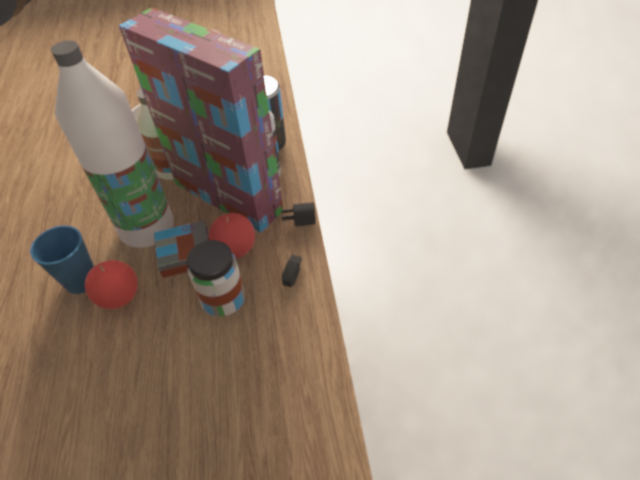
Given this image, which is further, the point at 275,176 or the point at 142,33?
the point at 275,176

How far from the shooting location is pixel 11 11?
587mm

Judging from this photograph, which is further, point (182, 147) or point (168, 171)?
point (168, 171)

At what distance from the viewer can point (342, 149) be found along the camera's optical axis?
221.9 cm

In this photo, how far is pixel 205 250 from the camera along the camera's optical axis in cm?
66.8

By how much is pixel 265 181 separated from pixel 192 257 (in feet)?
0.54

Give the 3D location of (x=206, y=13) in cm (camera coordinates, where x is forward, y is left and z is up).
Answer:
(126.3, 27.5, 54.8)

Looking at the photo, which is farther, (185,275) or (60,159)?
(60,159)

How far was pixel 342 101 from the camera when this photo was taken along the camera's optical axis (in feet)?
7.97

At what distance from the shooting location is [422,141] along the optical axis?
87.76 inches

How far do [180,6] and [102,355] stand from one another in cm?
94.7

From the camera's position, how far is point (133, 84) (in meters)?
1.09

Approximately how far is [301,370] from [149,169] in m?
0.35

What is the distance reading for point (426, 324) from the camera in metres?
1.67

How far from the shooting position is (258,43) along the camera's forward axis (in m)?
1.17

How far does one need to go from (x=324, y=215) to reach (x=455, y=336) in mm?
666

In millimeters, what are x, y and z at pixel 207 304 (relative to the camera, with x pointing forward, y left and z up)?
(695, 150, -86)

